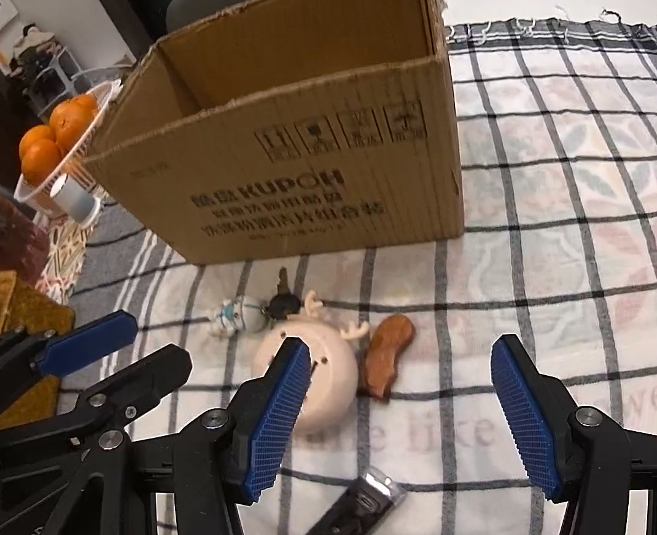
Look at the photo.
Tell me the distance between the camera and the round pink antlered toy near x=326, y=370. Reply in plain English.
The camera is 20.6 centimeters from the round pink antlered toy near x=326, y=370.

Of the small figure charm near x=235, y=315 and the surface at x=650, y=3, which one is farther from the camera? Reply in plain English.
Looks like the surface at x=650, y=3.

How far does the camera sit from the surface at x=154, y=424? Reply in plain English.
About 27.0 centimeters.

